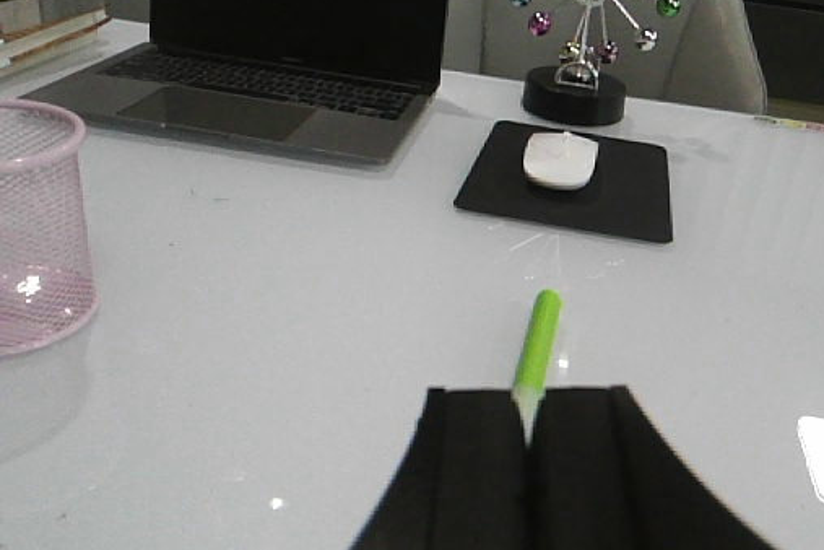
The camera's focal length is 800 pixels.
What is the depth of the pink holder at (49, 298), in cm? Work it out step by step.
Physical size: about 12.1 cm
Opposite edges: (48, 106), (48, 344)
Apparent size = 344 - 106 = 238 px
Depth = focal length * physical size / apparent size = 800 * 12.1 / 238 = 40.7 cm
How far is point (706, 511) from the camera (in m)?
0.084
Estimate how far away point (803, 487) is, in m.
0.373
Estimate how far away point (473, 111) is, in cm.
78.5
